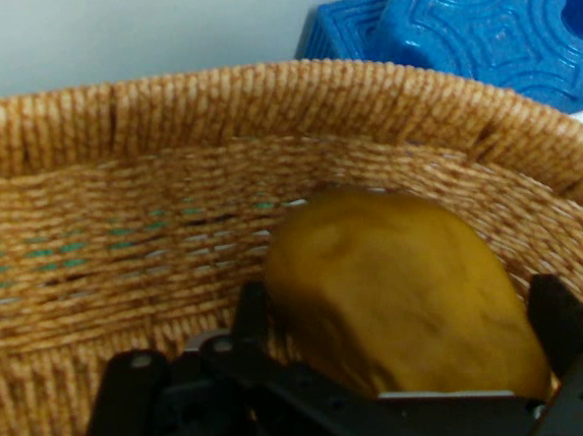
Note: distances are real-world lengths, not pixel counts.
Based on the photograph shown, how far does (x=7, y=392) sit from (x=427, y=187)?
0.14m

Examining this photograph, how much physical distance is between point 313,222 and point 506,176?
0.191 ft

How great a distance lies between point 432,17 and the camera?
0.36m

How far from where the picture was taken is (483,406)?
4.57 inches

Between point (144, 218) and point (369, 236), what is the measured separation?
0.06 meters

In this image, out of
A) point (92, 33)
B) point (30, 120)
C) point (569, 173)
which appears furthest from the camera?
point (92, 33)

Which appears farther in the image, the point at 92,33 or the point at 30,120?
the point at 92,33

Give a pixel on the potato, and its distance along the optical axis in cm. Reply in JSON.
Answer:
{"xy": [398, 288], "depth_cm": 14.9}

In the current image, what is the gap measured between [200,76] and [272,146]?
2.9 cm

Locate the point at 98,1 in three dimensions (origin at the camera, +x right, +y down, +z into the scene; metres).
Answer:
(-0.103, -0.115, 0.332)

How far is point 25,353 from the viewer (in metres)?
0.18

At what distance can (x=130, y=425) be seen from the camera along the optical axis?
0.356 ft

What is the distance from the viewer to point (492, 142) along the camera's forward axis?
6.64 inches

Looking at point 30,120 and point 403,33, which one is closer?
point 30,120

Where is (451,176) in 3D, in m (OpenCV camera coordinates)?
(0.047, -0.012, 0.181)

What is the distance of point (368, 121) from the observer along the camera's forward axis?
16.4 cm

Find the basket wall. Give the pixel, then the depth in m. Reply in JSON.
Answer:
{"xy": [174, 115], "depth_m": 0.147}

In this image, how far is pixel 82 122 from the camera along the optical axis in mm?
139

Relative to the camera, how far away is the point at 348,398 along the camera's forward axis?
108mm
